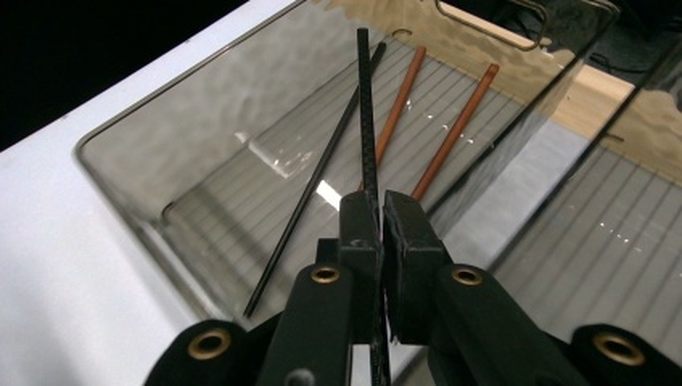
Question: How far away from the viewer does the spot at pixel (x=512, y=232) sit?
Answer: around 20.9 centimetres

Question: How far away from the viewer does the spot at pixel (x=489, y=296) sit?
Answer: around 6.2 centimetres

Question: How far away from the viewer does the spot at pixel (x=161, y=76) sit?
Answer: around 31.2 centimetres

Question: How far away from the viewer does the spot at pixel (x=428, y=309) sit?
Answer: around 7.4 centimetres

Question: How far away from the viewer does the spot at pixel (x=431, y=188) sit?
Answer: around 22.9 centimetres

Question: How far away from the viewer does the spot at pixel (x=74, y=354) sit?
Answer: around 19.8 centimetres

